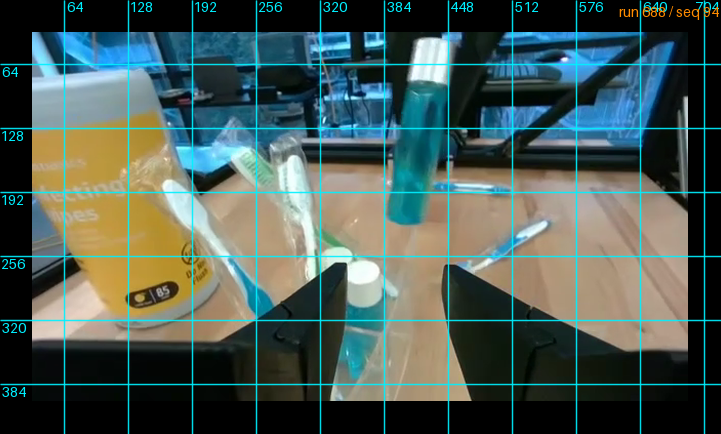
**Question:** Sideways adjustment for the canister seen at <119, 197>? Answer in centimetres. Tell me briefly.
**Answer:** For the canister seen at <119, 197>: 19.8 cm to the left.

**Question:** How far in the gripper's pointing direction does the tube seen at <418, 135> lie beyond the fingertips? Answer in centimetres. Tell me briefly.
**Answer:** Still 6.9 cm.

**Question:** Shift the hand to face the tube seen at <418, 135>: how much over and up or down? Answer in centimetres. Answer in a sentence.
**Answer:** Correction is 1.7 cm to the right and 3.9 cm up.

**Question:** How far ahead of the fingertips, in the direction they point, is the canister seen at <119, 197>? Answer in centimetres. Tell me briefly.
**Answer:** Around 14.6 cm forward.

